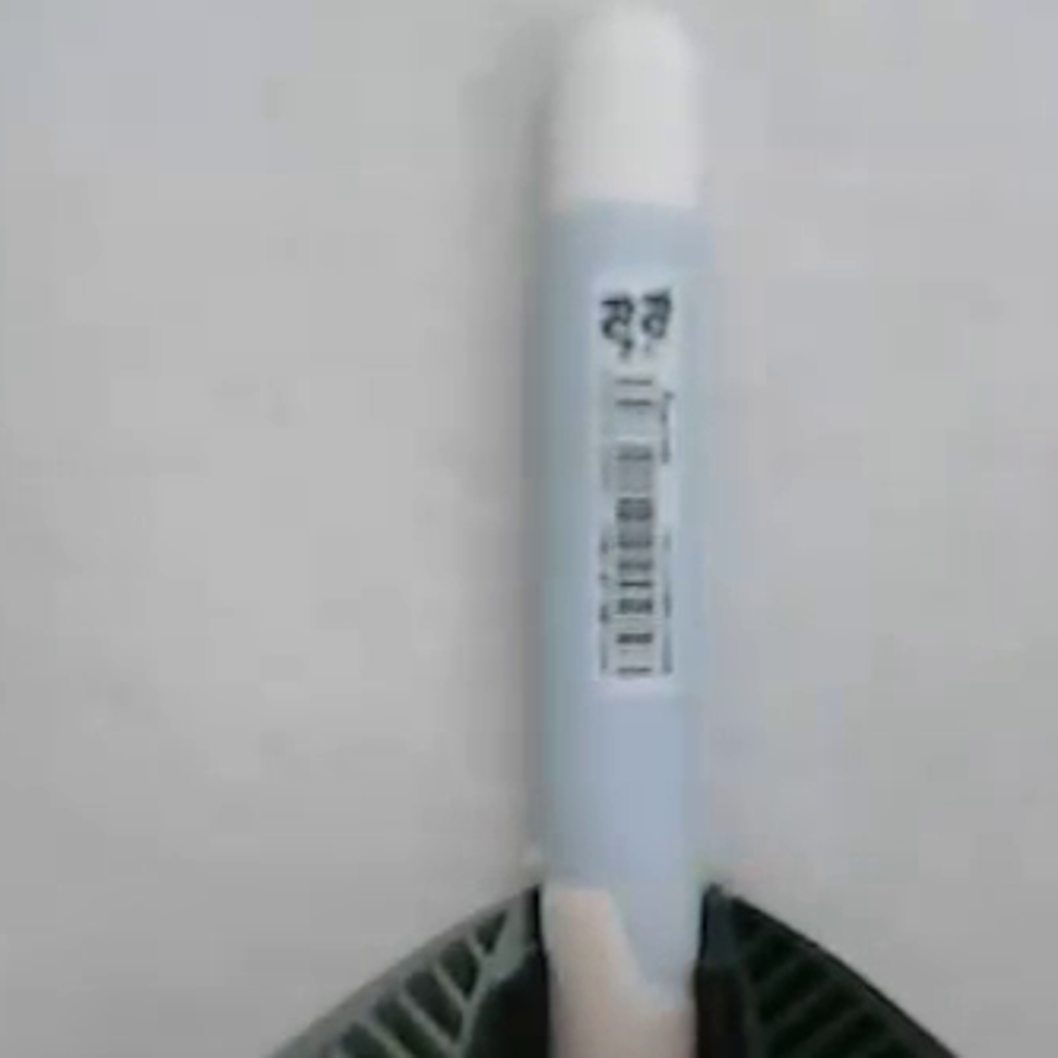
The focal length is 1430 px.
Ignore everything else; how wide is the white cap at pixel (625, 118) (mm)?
The white cap at pixel (625, 118): about 12 millimeters.
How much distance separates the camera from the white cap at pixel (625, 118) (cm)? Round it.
13 centimeters or so.
